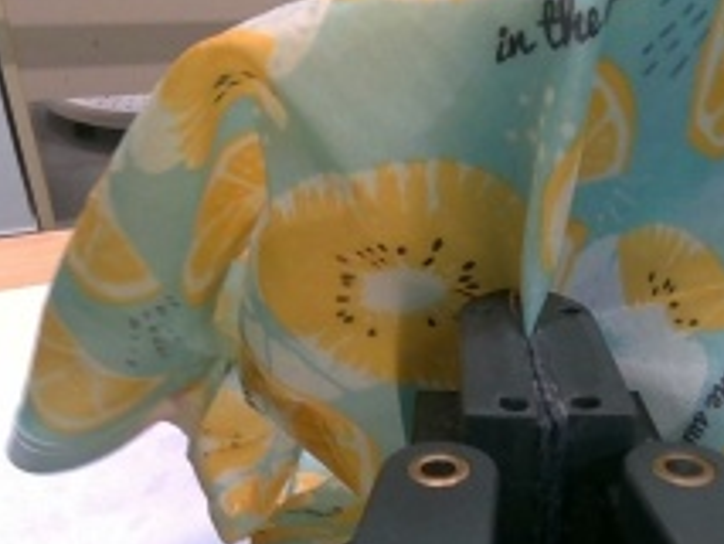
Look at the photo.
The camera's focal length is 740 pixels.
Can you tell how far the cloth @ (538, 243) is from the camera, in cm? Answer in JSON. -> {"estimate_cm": 9.7}
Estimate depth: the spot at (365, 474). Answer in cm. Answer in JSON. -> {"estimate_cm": 13.5}
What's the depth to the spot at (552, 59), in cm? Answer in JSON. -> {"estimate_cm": 9.1}
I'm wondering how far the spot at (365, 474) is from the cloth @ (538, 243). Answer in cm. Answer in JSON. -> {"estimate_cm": 6.1}
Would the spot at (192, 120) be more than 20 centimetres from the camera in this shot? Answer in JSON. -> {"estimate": false}
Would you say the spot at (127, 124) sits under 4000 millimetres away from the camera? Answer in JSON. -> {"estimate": true}
